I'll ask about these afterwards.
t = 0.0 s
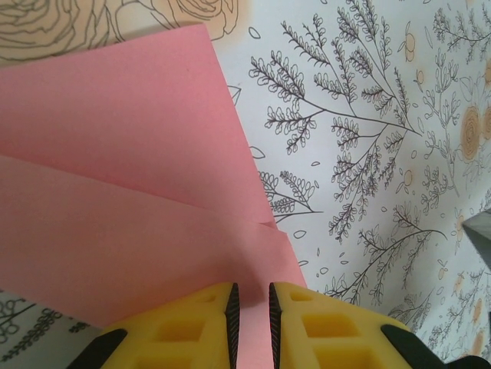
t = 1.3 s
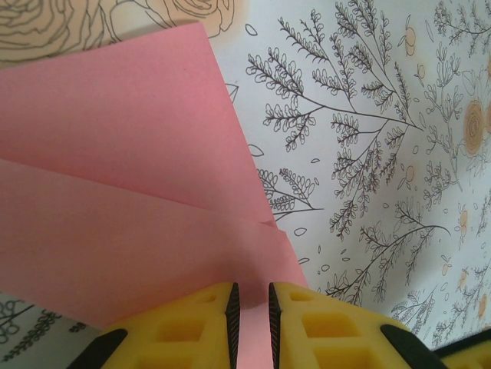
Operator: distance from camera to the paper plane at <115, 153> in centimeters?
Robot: 6.9 cm
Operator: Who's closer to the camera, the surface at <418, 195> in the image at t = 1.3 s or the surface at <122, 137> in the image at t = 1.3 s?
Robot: the surface at <122, 137> in the image at t = 1.3 s
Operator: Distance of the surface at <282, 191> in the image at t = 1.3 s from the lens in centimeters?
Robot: 10.6 cm
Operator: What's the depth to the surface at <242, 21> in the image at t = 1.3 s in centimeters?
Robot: 9.0 cm
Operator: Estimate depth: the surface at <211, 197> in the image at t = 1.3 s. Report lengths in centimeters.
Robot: 8.6 cm
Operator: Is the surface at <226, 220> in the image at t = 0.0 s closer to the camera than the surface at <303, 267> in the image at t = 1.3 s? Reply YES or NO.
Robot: YES
